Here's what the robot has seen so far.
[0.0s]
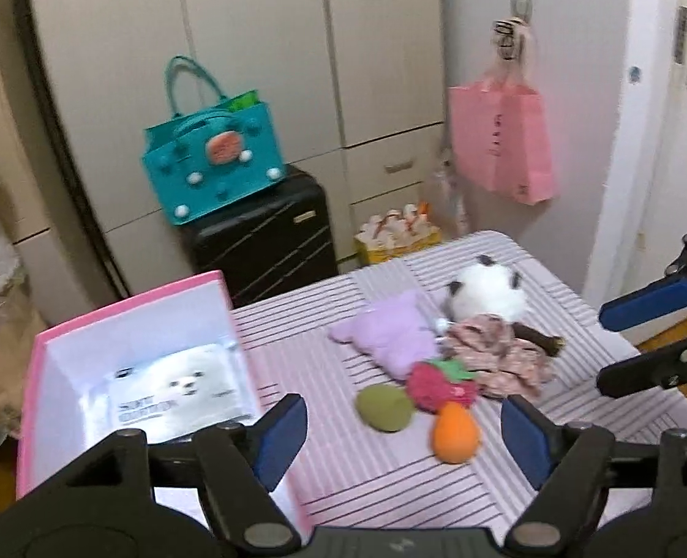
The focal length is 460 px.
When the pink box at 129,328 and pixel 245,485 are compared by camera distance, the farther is the pink box at 129,328.
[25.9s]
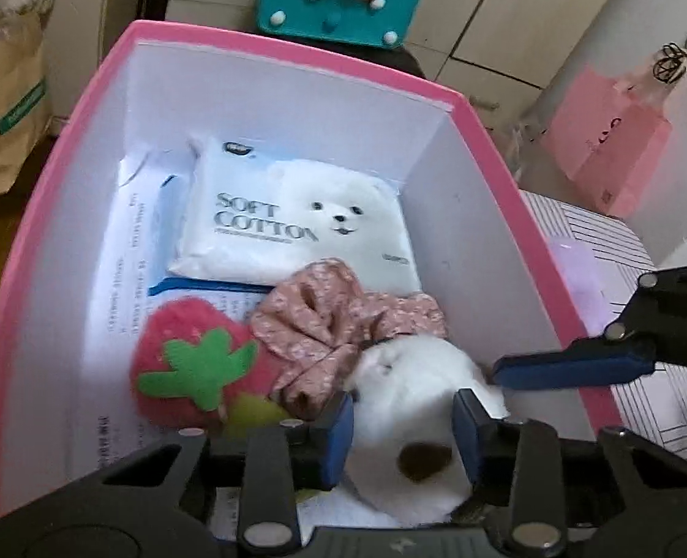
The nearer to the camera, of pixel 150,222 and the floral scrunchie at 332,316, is the floral scrunchie at 332,316.
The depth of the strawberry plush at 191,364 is 18.0 centimetres.
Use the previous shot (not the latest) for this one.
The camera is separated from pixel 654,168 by 81.6 centimetres.
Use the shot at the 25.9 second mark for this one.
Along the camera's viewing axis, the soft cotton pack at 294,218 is 25.7 centimetres out.
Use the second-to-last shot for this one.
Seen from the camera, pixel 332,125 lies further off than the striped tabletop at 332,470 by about 85.7 centimetres.
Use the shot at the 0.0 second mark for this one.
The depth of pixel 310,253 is 113.6 centimetres.
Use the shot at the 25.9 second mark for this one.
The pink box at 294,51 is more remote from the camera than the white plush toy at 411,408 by 8.0 centimetres.
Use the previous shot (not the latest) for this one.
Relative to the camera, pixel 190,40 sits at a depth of 93.9 centimetres.
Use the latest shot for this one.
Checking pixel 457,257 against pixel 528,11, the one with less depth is pixel 457,257.
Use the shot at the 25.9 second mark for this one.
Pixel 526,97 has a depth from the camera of 121.4 centimetres.
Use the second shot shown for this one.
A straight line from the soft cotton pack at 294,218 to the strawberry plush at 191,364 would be 10.9 centimetres long.
